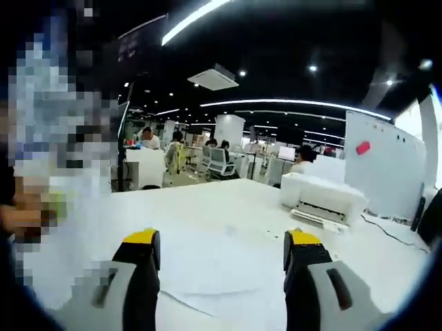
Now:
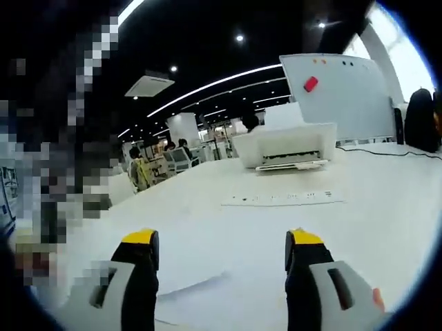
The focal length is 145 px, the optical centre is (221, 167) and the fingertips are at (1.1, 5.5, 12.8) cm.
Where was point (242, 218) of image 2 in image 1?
[269, 254]
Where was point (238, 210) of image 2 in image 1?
[268, 244]
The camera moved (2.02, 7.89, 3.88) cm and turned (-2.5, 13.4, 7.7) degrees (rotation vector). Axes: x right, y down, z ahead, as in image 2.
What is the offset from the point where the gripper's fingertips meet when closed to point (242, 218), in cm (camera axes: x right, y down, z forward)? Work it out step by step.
Match in image 1: (269, 254)
Lens distortion: too large to triangulate
Depth ≈ 32.2 cm
Right of the camera ≈ 4.8 cm
Down from the camera ≈ 12.1 cm
From the fingertips = (right, down, depth) - fingertips = (4.8, 12.1, 32.2) - (1.1, 5.5, 12.8) = (3.7, 6.6, 19.4) cm
Between the fingers? no
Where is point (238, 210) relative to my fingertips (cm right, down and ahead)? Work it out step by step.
Match in image 1: (268, 244)
Lens distortion: too large to triangulate
Depth ≈ 35.6 cm
Right of the camera ≈ 4.3 cm
Down from the camera ≈ 11.1 cm
From the fingertips = (right, down, depth) - fingertips = (4.3, 11.1, 35.6) - (1.1, 5.5, 12.8) = (3.2, 5.6, 22.8) cm
Between the fingers? no
